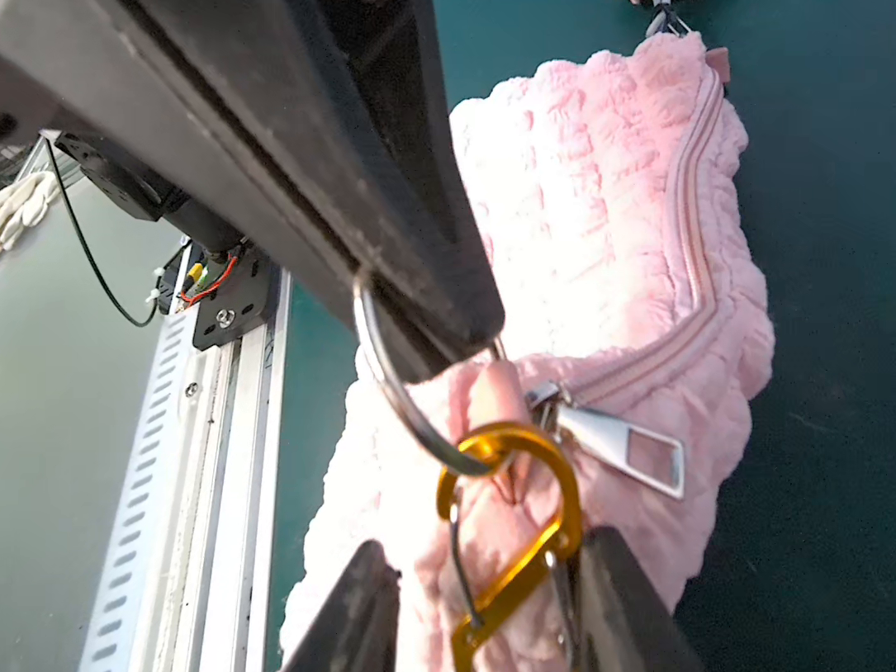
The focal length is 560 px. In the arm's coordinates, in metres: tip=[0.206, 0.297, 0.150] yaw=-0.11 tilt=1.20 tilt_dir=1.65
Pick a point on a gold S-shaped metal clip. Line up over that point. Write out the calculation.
Gold S-shaped metal clip: pixel (506, 581)
Going straight down, the gripper lands at: (476, 583)
Gap right in the image ≈ 0.006 m
Gap up in the image ≈ 0.000 m
Image right, in the arm's axes = (cos(yaw), sin(yaw)) = (cos(-0.11), sin(-0.11)) = (0.994, -0.110)
Image up, in the arm's axes = (-sin(yaw), cos(yaw)) = (0.110, 0.994)
Move = gap right × image right + gap up × image up = 0.006 × (0.994, -0.110) + 0.000 × (0.110, 0.994) = (0.006, -0.001) m
Target = tip + move = (0.206, 0.297) + (0.006, -0.001) = (0.212, 0.296) m
Length of the move = √(0.006² + (-0.001)²) = 0.006 m
Lined up already (within 0.02 m)? 0.006 < 0.02, so yes
